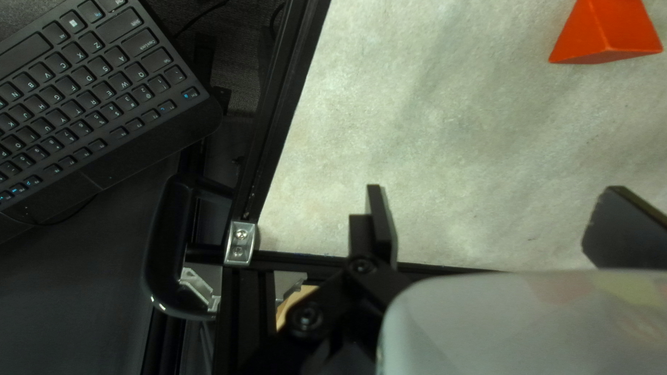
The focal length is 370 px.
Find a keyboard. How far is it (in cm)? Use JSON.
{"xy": [103, 90], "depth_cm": 35.6}
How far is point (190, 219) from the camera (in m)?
0.37
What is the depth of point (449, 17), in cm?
21.0
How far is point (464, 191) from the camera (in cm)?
30.9
